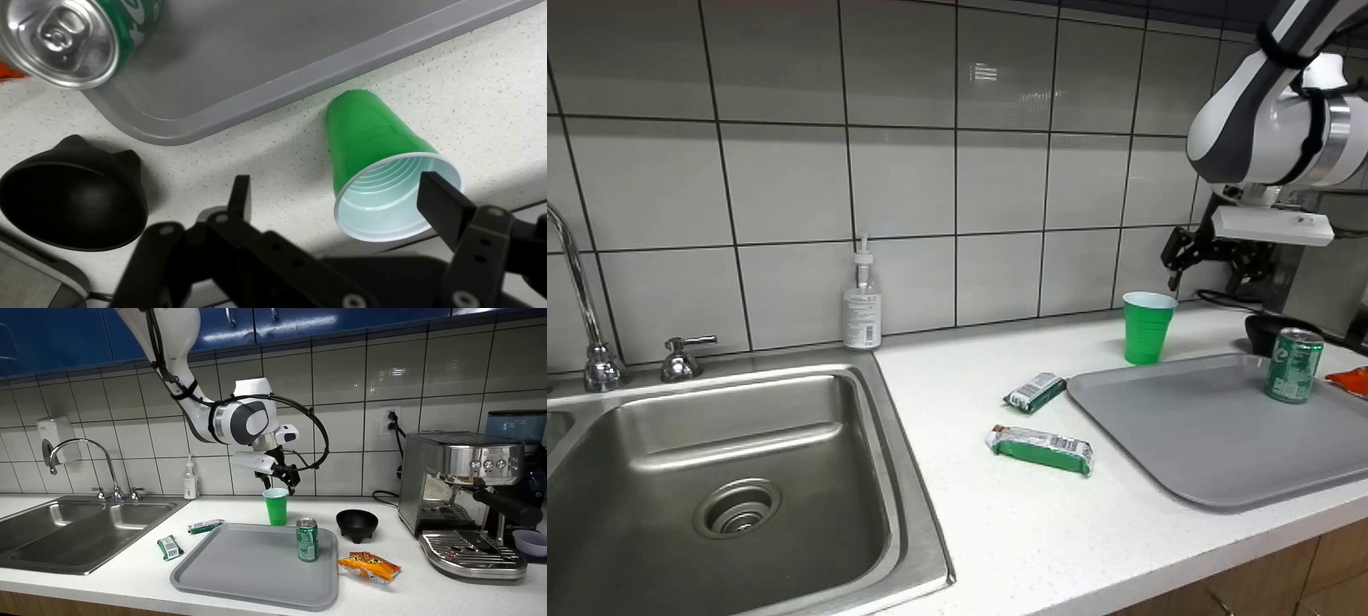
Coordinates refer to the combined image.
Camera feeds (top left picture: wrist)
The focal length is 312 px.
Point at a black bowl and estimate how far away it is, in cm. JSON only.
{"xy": [72, 201], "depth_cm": 32.6}
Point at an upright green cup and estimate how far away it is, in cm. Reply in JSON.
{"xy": [363, 127], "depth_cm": 24.0}
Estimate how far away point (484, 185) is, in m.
0.397
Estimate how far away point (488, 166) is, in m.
0.376
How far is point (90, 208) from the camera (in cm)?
33.3
